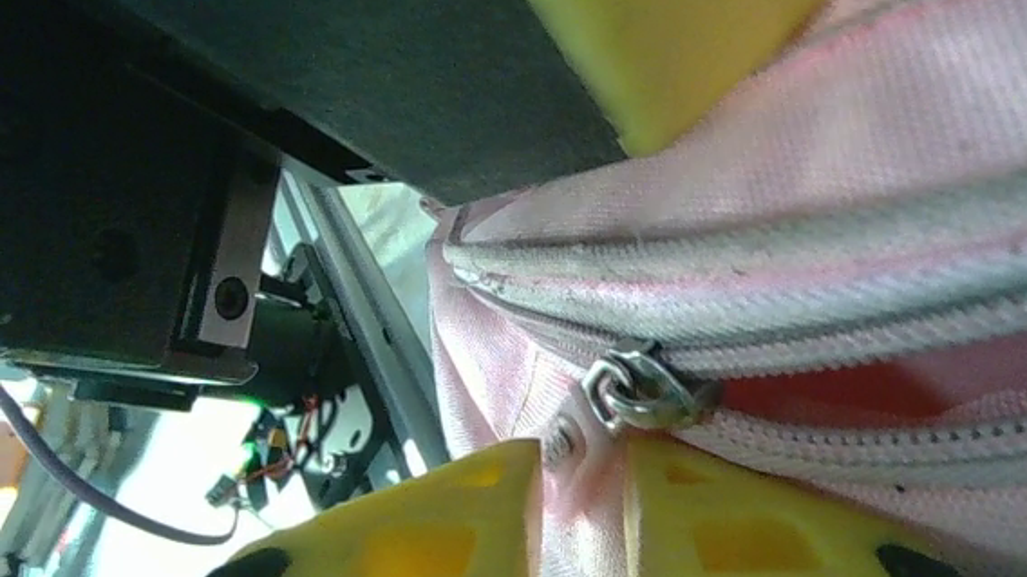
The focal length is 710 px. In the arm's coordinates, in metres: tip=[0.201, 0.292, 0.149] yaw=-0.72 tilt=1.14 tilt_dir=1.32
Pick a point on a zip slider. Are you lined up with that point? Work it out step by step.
Zip slider: pixel (628, 391)
Spot straight below the gripper: (583, 473)
Error right in the picture ≈ 0.015 m
Error up in the picture ≈ 0.007 m
Picture right, in the arm's axes = (cos(yaw), sin(yaw)) = (cos(-0.72), sin(-0.72)) = (0.752, -0.659)
Picture up, in the arm's axes = (-sin(yaw), cos(yaw)) = (0.659, 0.752)
Move = error right * picture right + error up * picture up = 0.015 * (0.752, -0.659) + 0.007 * (0.659, 0.752) = (0.016, -0.005) m
Goal = tip + move = (0.201, 0.292) + (0.016, -0.005) = (0.217, 0.287) m
Distance to move = sqrt(0.016^2 + (-0.005)^2) = 0.017 m
Lined up (within 0.02 m)? 0.017 < 0.02, so yes
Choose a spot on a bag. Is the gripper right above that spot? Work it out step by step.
Bag: pixel (894, 250)
Spot straight below the gripper: (583, 473)
Error right in the picture ≈ 0.050 m
Error up in the picture ≈ 0.009 m
Picture right, in the arm's axes = (cos(yaw), sin(yaw)) = (cos(-0.72), sin(-0.72)) = (0.752, -0.659)
Picture up, in the arm's axes = (-sin(yaw), cos(yaw)) = (0.659, 0.752)
Move = error right * picture right + error up * picture up = 0.050 * (0.752, -0.659) + 0.009 * (0.659, 0.752) = (0.044, -0.026) m
Goal = tip + move = (0.201, 0.292) + (0.044, -0.026) = (0.245, 0.266) m
Distance to move = sqrt(0.044^2 + (-0.026)^2) = 0.051 m
Lined up (within 0.02 m)? 0.051 >= 0.02, so no
